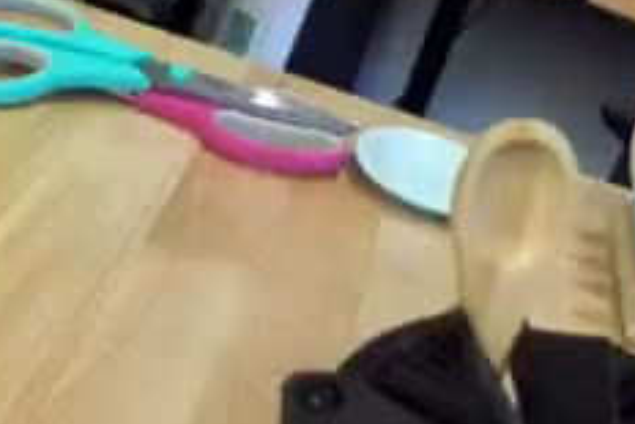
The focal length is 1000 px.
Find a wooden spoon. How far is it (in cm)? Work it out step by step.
Location: (518, 176)
Edge pixels: (455, 246), (567, 246)
Apparent size = 567 - 455 = 112 px
Physical size ≈ 2.1 cm
Depth = focal length * physical size / apparent size = 1000 * 2.1 / 112 = 18.8 cm
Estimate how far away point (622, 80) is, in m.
2.08
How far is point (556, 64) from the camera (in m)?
2.11
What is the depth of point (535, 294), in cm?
19.2
